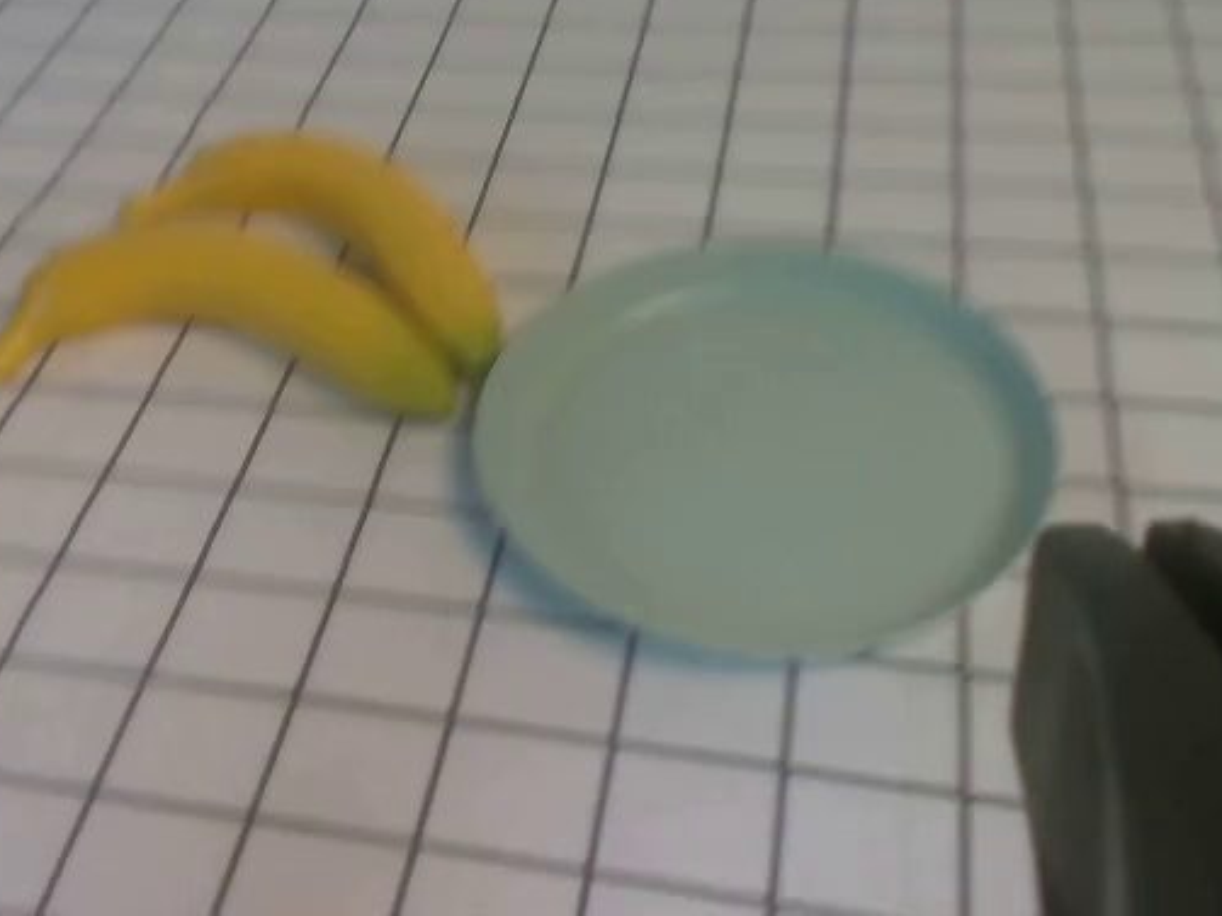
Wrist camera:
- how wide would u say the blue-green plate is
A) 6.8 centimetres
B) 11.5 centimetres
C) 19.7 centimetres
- C)
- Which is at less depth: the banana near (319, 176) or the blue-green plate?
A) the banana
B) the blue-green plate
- B)
